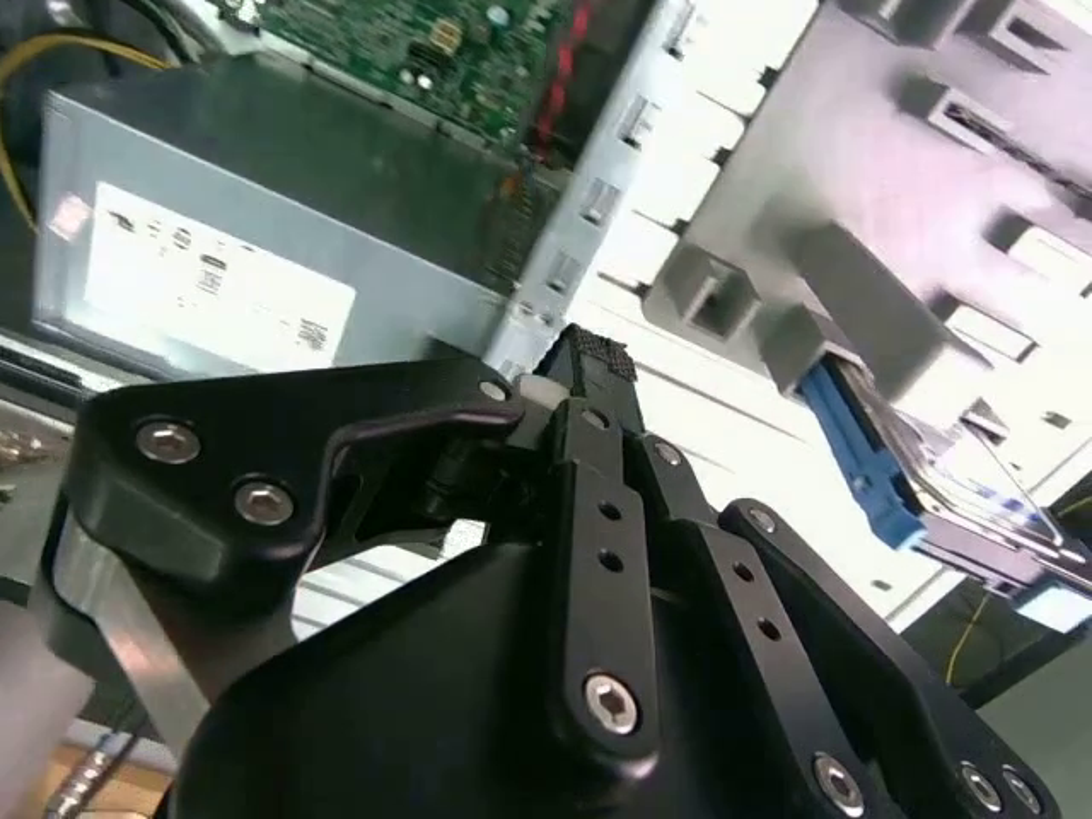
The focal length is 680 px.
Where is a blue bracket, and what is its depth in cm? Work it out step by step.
Location: (871, 470)
Edges: (839, 469), (877, 449)
Apparent span = √((877 − 839)² + (469 − 449)²) = 43 px
Real span ≈ 1.8 cm
Distance = focal length × real span ÷ apparent span = 680 × 1.8 ÷ 43 = 28.5 cm
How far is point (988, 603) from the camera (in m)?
1.617
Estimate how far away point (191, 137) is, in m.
0.199
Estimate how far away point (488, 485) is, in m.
0.115
